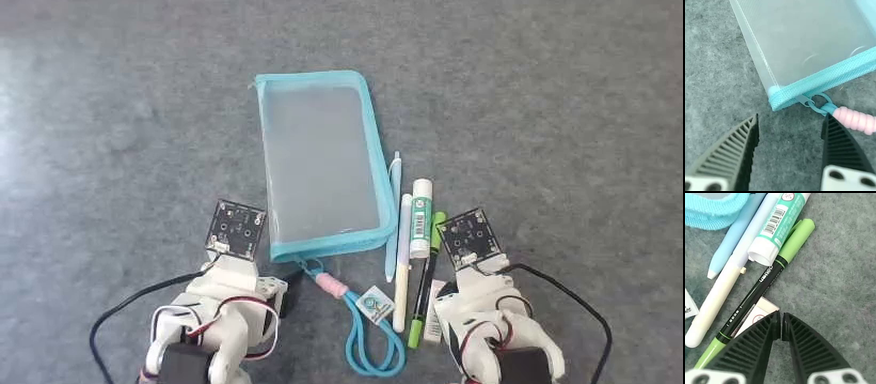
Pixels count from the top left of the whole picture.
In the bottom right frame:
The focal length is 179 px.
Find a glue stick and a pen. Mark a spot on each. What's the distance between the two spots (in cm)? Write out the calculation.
Glue stick: pixel (779, 226), depth ≈ 12.8 cm
Pen: pixel (757, 289), depth ≈ 13.2 cm
Gap in the image plane ≈ 4.8 cm
Depth gap = 13.2 − 12.8 = 0.4 cm
Total distance = √(gap in the image plane² + depth gap²) = √(4.8² + 0.4²) = 4.8 cm
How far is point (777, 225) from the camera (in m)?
0.128
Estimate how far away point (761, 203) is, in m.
0.146
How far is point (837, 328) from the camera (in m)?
0.142
